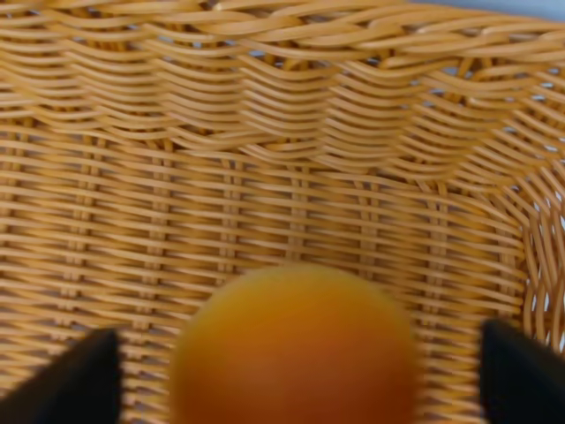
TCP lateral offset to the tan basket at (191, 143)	3.5 cm left
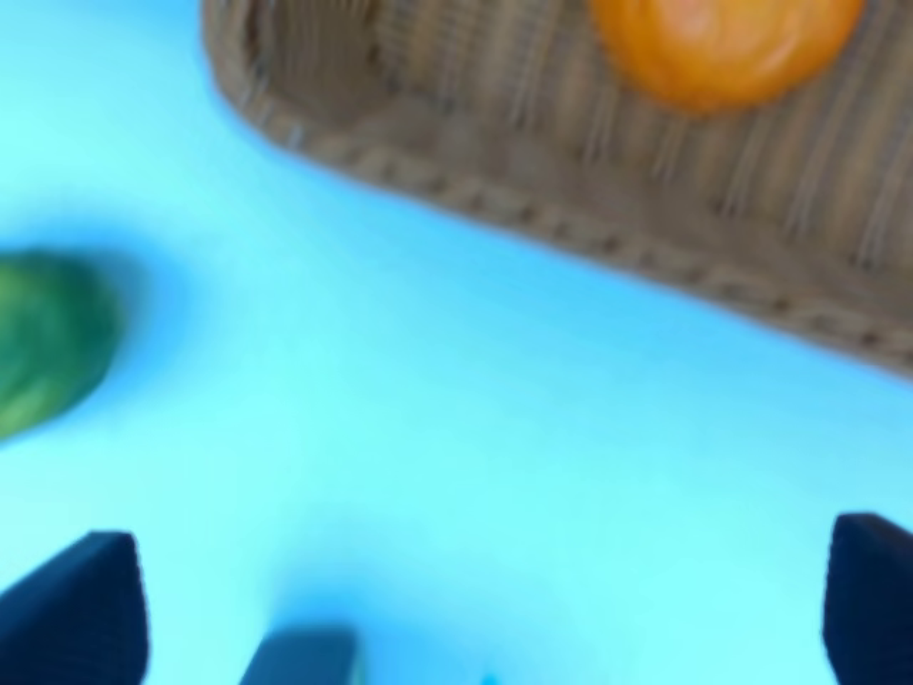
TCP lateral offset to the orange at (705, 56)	6.2 cm right
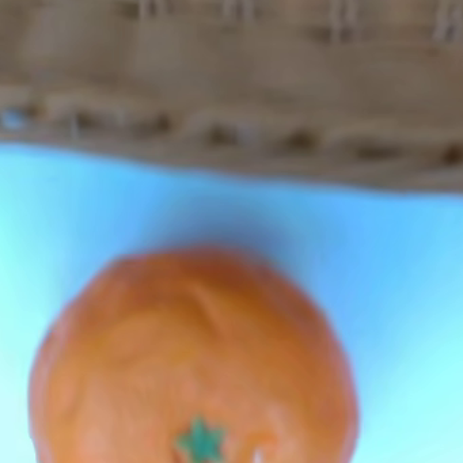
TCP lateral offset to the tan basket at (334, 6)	4.2 cm right
